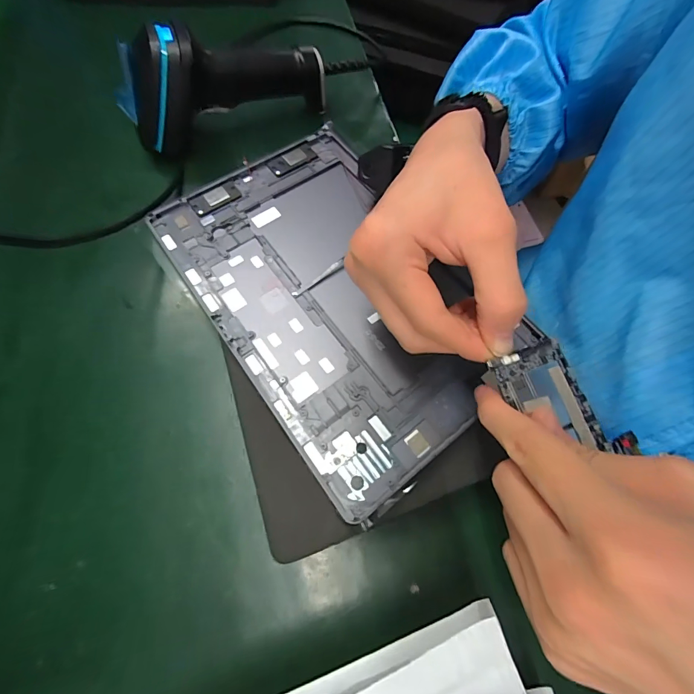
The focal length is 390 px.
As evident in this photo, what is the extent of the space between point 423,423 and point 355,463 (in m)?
0.046

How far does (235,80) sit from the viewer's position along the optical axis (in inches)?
12.39

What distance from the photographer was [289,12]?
1.358 feet

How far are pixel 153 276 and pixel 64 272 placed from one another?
66 millimetres

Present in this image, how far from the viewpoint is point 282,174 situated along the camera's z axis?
303 millimetres

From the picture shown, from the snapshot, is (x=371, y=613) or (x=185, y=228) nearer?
(x=371, y=613)

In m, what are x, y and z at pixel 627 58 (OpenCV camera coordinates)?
(0.180, -0.185, 0.226)

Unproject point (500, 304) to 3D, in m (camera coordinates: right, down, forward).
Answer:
(0.069, -0.020, 0.170)

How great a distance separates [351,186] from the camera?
30.4cm

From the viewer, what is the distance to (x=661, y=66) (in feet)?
0.608

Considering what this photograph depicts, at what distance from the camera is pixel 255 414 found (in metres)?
0.237

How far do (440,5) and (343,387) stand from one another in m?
0.603

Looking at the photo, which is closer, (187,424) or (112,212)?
(187,424)

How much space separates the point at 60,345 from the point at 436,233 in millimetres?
264

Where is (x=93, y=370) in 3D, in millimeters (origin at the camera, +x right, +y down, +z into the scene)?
(-171, 15, 270)

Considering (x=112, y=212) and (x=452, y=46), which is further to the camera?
(x=452, y=46)

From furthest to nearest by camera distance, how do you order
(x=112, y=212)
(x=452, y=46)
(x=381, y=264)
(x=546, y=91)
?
(x=452, y=46) > (x=112, y=212) > (x=546, y=91) > (x=381, y=264)

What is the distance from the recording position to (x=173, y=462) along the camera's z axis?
0.822 feet

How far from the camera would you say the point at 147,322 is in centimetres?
28.0

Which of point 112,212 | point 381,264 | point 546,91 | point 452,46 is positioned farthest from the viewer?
point 452,46

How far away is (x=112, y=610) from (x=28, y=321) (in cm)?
19.4

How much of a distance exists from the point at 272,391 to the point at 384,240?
121 millimetres

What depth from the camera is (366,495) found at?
0.218 meters
